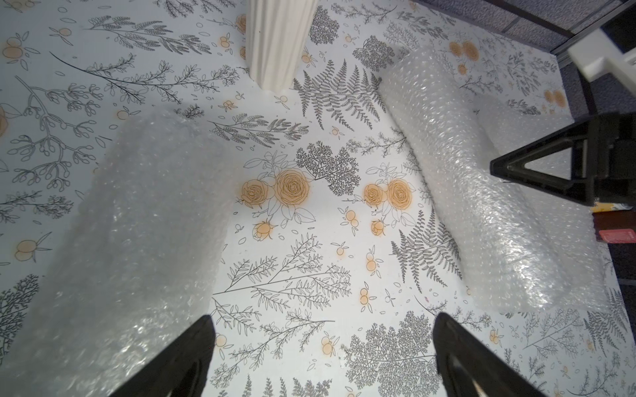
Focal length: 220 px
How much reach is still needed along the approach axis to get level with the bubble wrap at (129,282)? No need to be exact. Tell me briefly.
3 centimeters forward.
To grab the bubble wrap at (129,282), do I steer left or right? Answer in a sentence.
It's left for the bubble wrap at (129,282).
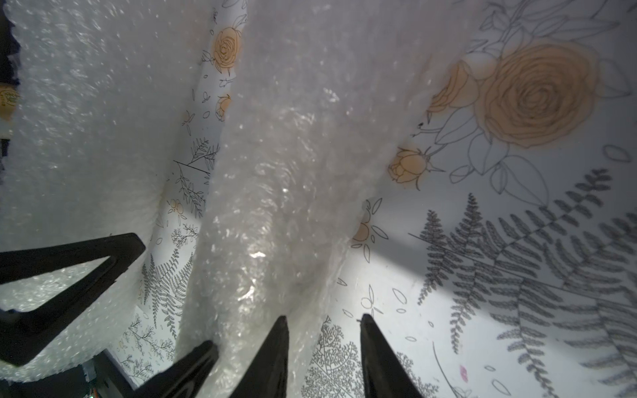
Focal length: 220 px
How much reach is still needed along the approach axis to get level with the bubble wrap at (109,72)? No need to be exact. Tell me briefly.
9 centimeters forward.
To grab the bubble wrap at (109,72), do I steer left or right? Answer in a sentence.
It's left for the bubble wrap at (109,72).
